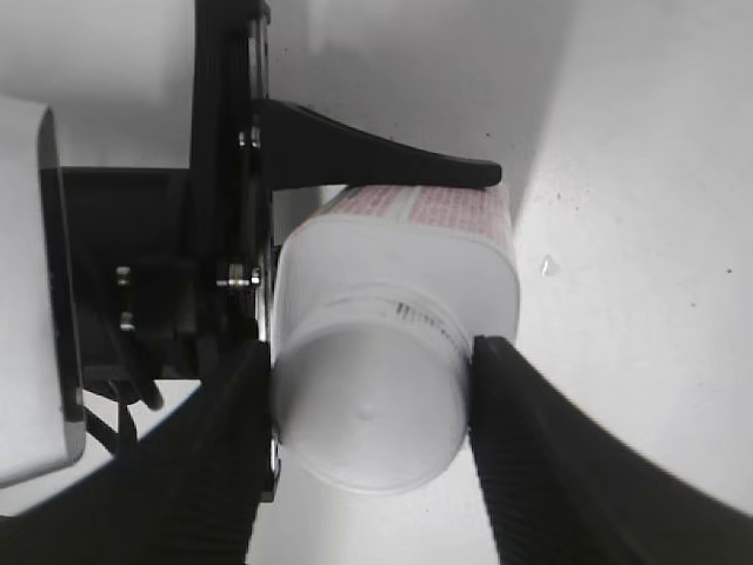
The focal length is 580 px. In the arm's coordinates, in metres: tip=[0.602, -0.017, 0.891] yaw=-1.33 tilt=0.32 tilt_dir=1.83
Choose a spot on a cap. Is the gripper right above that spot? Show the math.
Cap: pixel (367, 406)
Going straight down, the gripper lands at: (373, 381)
Error right in the image ≈ 0.002 m
Error up in the image ≈ 0.005 m, ignoring height (the point only appears below the landing spot because of the viewpoint)
Image right, in the arm's axes = (cos(yaw), sin(yaw)) = (cos(-1.33), sin(-1.33)) = (0.238, -0.971)
Image up, in the arm's axes = (-sin(yaw), cos(yaw)) = (0.971, 0.238)
Move = error right × image right + error up × image up = 0.002 × (0.238, -0.971) + 0.005 × (0.971, 0.238) = (0.005, -0.001) m
New position = tip + move = (0.602, -0.017) + (0.005, -0.001) = (0.607, -0.018) m
Distance to move = √(0.005² + (-0.001)²) = 0.005 m
Lined up (within 0.02 m)? 0.005 < 0.02, so yes
